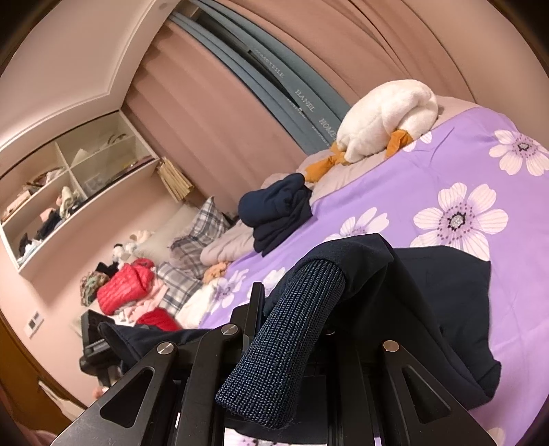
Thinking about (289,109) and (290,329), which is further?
(289,109)

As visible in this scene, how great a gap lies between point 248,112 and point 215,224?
33.18 inches

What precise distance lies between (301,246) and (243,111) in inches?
43.43

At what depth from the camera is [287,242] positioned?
0.806m

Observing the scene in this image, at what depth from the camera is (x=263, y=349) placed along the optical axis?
6.3 cm

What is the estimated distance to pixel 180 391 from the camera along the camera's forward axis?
5.9cm

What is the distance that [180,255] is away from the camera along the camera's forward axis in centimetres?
117.2

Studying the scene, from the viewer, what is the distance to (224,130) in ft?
4.652

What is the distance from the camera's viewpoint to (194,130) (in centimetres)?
147.5

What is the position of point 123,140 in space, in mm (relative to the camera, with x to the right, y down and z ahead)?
(-1356, -858, 1414)

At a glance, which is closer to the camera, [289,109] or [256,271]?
[256,271]

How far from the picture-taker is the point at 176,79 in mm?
1197

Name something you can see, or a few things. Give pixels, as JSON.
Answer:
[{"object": "wall shelf", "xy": [65, 164]}]

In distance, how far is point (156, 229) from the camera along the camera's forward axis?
62.91 inches

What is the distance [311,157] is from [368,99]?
72.3 centimetres

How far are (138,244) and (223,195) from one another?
830 millimetres

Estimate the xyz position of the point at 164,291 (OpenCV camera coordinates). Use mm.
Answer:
(-586, 299, 1014)

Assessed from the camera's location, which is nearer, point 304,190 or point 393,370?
point 393,370
